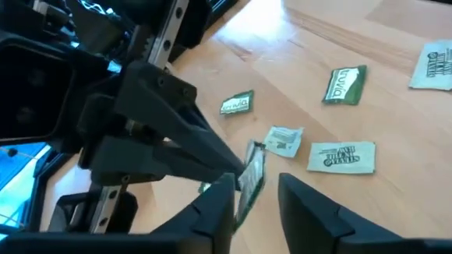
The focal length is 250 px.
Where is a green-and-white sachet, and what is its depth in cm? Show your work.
Location: (336, 156)
Edge pixels: (341, 142), (341, 173)
Size in pixels = 173 - 142 = 31 px
Real size ≈ 3.2 cm
Depth = focal length · real size / size in pixels = 250 · 3.2 / 31 = 25.8 cm
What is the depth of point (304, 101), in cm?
30.9
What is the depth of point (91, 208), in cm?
16.6
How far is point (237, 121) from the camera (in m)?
0.357
